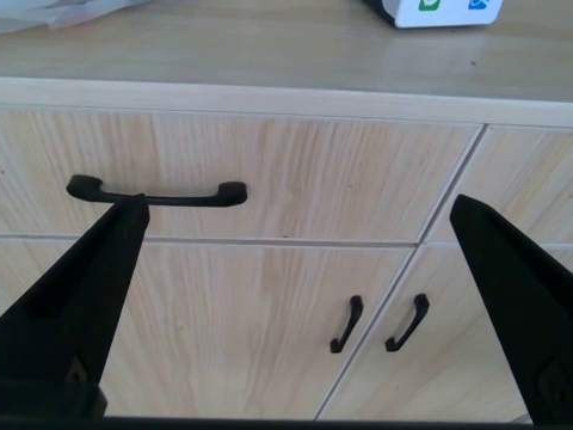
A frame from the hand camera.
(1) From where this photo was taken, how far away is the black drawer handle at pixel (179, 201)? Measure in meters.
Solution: 0.291m.
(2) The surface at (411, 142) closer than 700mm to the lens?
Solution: Yes.
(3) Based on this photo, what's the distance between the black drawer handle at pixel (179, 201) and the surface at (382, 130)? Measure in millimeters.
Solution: 156mm.
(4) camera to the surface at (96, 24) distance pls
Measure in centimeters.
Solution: 26.8cm.
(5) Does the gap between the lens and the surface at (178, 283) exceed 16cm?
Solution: Yes.
